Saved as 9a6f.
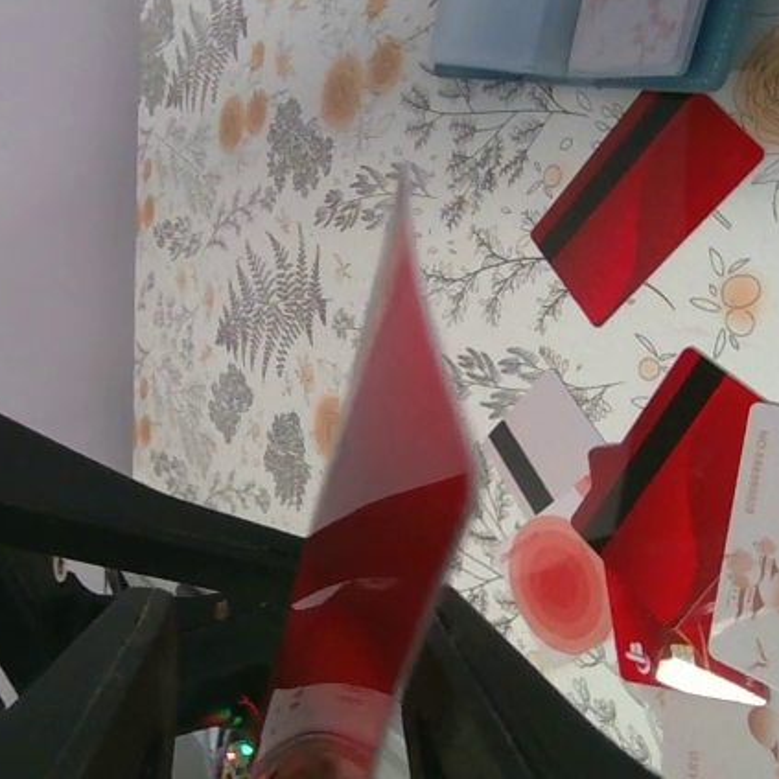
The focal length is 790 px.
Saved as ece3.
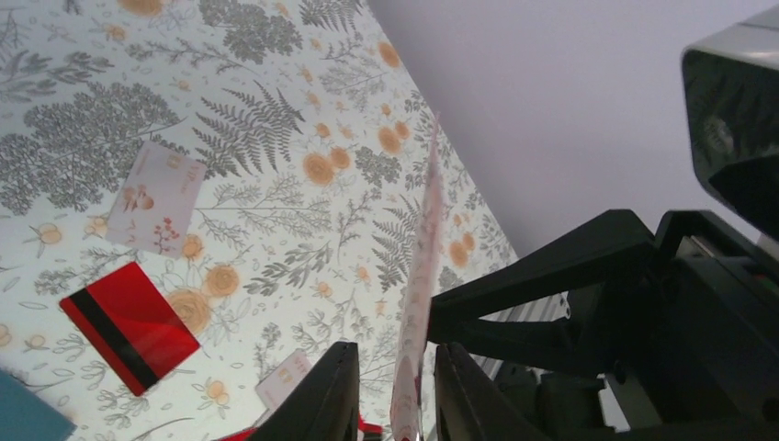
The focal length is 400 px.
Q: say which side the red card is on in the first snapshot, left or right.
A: Right
